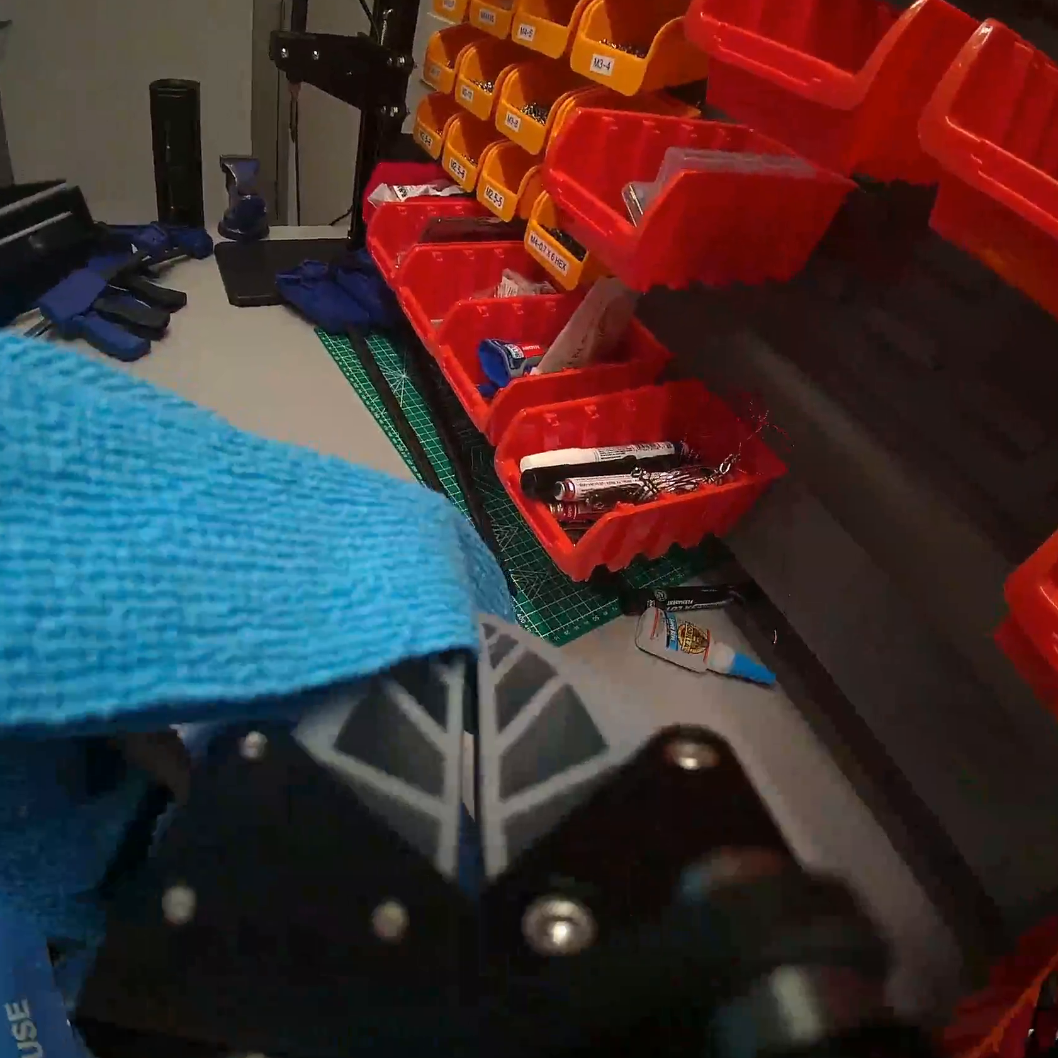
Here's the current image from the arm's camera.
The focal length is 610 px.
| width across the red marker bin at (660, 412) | 11 centimetres. |
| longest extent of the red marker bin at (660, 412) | 17 centimetres. |
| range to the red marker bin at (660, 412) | 44 centimetres. |
